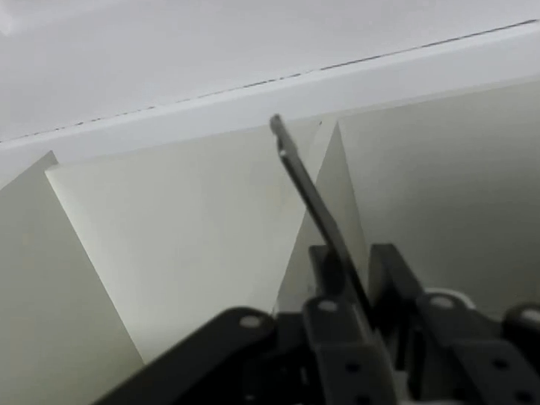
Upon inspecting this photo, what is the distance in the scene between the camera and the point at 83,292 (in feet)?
1.580

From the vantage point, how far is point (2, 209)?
0.406 meters

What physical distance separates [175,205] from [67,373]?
6.70 inches

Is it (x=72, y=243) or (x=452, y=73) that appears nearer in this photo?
(x=72, y=243)

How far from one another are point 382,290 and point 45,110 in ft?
1.864

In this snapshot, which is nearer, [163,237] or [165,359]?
[165,359]

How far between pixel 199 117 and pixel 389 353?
47.3cm

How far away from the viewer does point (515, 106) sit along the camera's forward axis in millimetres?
355

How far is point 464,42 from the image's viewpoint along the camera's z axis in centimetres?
50.8

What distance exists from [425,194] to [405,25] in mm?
191

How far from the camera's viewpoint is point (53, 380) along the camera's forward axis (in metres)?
0.437

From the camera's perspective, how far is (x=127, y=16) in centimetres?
54.7

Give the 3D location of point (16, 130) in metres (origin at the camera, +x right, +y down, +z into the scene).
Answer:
(-0.302, -0.086, 0.647)

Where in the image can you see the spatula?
(308, 190)

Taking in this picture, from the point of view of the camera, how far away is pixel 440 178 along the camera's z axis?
0.390 m

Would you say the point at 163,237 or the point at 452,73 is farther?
the point at 452,73

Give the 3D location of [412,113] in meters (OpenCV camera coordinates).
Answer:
(0.095, -0.059, 0.370)

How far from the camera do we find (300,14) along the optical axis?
1.701ft
